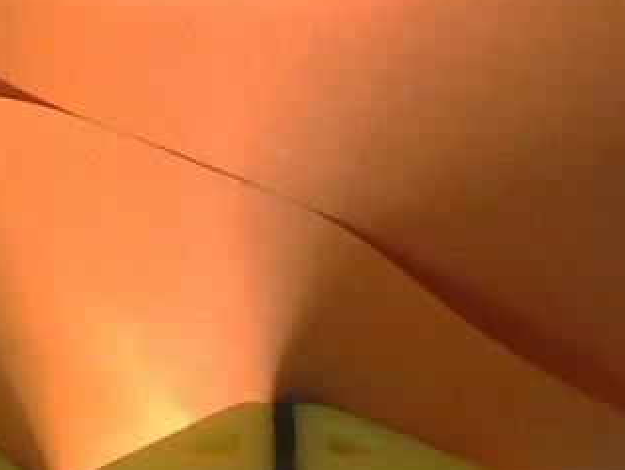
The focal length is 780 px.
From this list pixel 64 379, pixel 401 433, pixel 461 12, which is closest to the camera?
pixel 461 12

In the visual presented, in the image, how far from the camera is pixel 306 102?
0.250ft

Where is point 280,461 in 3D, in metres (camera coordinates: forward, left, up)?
(0.077, 0.003, -0.022)

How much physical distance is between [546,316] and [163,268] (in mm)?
44

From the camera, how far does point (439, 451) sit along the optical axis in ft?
0.26

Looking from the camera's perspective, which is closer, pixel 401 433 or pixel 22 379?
pixel 401 433

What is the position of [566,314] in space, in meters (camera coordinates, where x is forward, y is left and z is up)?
(0.074, -0.023, -0.007)

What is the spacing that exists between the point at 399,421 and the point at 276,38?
0.04 m

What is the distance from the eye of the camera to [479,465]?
0.08 meters

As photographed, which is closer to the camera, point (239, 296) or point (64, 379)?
point (239, 296)

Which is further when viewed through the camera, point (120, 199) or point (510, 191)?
point (120, 199)

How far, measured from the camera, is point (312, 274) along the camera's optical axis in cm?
8.5

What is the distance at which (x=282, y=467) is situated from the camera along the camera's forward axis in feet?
0.25

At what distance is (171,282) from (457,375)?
35 millimetres

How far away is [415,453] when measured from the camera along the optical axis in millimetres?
79

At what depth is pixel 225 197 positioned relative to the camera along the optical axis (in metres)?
0.09

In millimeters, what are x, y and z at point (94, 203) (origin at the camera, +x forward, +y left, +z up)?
(94, 27, 4)

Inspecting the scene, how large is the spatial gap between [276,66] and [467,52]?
0.062 ft

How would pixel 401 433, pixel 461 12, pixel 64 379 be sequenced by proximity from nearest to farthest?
pixel 461 12, pixel 401 433, pixel 64 379

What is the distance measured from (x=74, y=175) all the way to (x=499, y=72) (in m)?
0.05

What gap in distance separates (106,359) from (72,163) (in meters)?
0.03

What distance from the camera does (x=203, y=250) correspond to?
0.09 meters

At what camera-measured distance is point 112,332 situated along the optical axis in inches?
4.02
